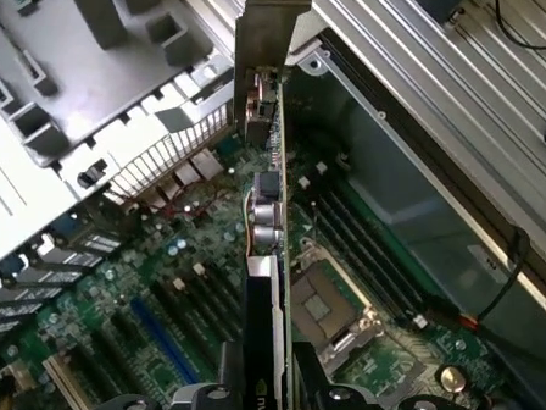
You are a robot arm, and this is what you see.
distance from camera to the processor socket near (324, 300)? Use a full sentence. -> The processor socket near (324, 300) lies at roughly 41.3 centimeters from the camera.
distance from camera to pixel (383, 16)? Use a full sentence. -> Pixel (383, 16) lies at roughly 48.3 centimeters from the camera.
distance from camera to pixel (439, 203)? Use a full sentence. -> Pixel (439, 203) lies at roughly 29.6 centimeters from the camera.
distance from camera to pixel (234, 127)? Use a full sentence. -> Pixel (234, 127) lies at roughly 41.0 centimeters from the camera.
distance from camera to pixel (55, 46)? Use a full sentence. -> Pixel (55, 46) lies at roughly 44.9 centimeters from the camera.
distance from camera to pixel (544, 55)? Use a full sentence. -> Pixel (544, 55) lies at roughly 49.0 centimeters from the camera.
